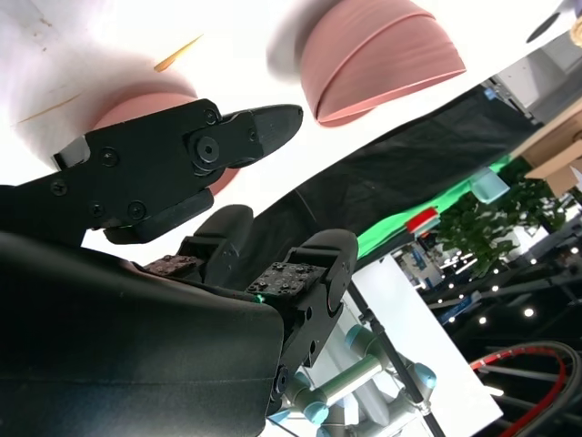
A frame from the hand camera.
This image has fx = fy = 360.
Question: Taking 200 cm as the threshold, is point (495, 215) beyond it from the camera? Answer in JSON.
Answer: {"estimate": true}

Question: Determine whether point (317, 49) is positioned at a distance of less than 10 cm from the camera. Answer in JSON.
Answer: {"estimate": false}

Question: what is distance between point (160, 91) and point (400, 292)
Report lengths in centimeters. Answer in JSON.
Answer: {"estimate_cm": 295.5}

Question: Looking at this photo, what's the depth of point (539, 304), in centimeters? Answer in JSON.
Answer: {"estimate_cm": 444.0}

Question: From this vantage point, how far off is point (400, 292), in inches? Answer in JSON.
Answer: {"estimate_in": 116.4}

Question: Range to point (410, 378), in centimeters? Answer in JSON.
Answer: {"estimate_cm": 107.5}

